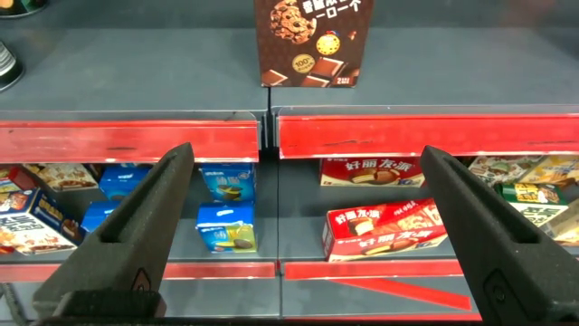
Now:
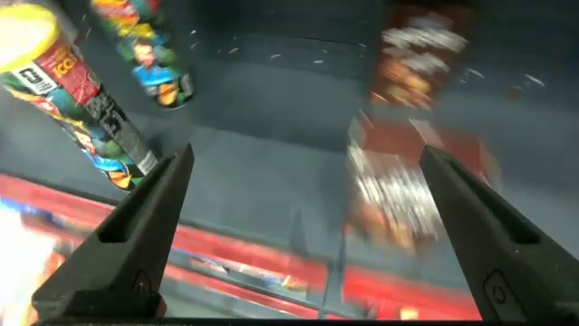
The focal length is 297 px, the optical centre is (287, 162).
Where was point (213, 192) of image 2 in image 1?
[98, 83]
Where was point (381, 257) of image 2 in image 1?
[312, 104]
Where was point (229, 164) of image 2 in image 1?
[117, 56]
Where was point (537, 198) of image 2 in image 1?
[447, 36]
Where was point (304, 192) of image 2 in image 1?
[214, 65]
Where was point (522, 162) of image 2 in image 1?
[426, 15]
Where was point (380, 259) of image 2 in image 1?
[312, 106]
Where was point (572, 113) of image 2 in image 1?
out of view
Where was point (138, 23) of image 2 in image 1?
out of view
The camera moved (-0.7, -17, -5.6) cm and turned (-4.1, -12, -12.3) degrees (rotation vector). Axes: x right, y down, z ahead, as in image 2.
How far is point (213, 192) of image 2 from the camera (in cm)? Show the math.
In image 1: (98, 83)
Lens distortion: small
Without the rotation = (98, 83) rotated by (4.1, 12, 12.3) degrees = (193, 39)
Disparity in y = 39 - 192 = -153 px
Pixels from centre = 39 - 162 = -123 px
Depth = (focal length × move down - pixels from centre × move ahead) / disparity = (297 × (-17) - (-123) × (-5.6)) / (-153) = (-5049 - 688.8) / (-153) = -5737.8 / (-153) = 37.5 cm
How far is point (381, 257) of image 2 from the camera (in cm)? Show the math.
In image 1: (312, 104)
Lens distortion: small
Without the rotation = (312, 104) rotated by (4.1, 12, 12.3) degrees = (392, 93)
Disparity in y = 93 - 257 = -164 px
Pixels from centre = 93 - 162 = -69 px
Depth = (focal length × move down - pixels from centre × move ahead) / disparity = (297 × (-17) - (-69) × (-5.6)) / (-164) = (-5049 - 386.4) / (-164) = -5435.4 / (-164) = 33.1 cm
